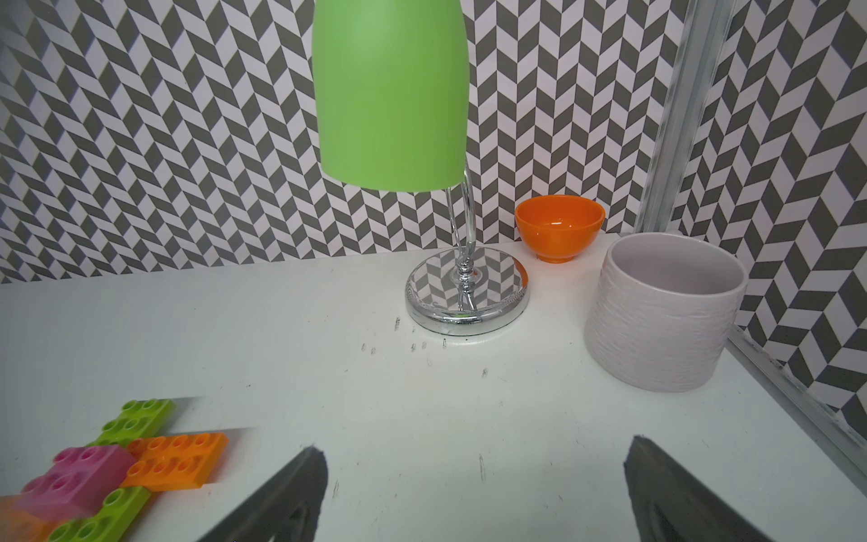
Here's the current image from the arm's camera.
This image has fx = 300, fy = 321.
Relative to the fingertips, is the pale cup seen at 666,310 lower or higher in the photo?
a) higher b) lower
a) higher
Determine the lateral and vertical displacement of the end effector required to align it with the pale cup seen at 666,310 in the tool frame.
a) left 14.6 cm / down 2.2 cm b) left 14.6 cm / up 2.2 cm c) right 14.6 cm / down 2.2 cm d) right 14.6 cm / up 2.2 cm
c) right 14.6 cm / down 2.2 cm
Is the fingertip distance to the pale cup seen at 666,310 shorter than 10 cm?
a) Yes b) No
b) No
